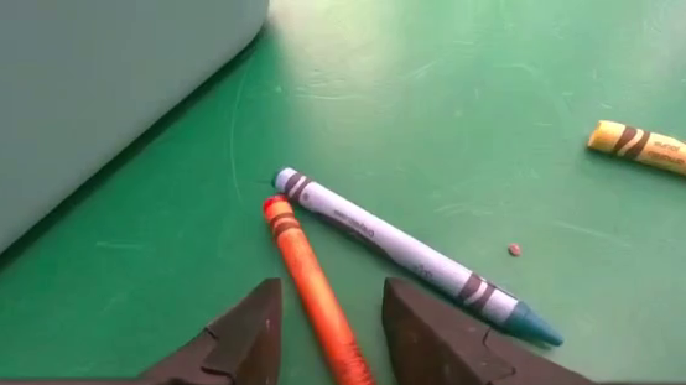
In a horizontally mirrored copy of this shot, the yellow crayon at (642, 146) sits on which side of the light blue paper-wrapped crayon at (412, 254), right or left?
left

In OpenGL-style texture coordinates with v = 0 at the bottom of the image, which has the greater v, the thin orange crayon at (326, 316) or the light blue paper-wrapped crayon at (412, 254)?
the light blue paper-wrapped crayon

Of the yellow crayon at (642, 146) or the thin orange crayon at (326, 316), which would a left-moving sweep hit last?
the thin orange crayon

